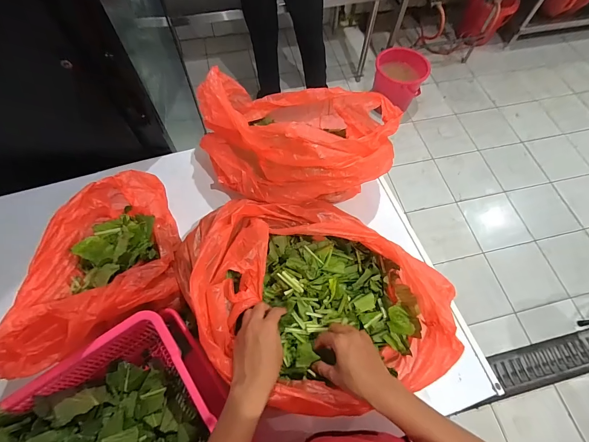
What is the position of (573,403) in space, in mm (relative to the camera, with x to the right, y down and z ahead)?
(1214, 792, 1288)

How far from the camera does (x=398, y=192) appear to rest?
1.725 metres

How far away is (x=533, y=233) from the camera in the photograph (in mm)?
1610

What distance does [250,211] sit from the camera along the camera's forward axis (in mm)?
527

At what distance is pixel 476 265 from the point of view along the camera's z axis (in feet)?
5.041

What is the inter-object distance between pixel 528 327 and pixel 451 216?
24.44 inches

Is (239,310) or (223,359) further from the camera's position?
(239,310)

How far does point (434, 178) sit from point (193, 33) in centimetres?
201.8

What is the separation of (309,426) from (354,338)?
179 millimetres

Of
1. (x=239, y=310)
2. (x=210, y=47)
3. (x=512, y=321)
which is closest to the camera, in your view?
(x=239, y=310)

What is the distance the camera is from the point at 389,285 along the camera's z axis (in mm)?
524

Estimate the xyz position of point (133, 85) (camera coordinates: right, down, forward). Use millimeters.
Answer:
(-301, -254, 557)

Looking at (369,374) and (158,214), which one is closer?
(369,374)

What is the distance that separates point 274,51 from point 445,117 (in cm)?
118.6

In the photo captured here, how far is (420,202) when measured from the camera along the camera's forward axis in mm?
1689

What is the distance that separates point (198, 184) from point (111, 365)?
1.225 feet

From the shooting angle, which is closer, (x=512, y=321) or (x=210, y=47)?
(x=512, y=321)

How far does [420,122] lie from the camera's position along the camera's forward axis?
6.316 feet

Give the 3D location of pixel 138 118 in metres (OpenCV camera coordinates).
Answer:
(-0.318, -0.209, 0.607)

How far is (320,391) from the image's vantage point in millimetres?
422

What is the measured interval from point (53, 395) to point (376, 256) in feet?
1.798

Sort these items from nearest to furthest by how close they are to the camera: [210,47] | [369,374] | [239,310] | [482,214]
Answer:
[369,374], [239,310], [482,214], [210,47]

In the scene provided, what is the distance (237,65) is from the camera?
2.165m
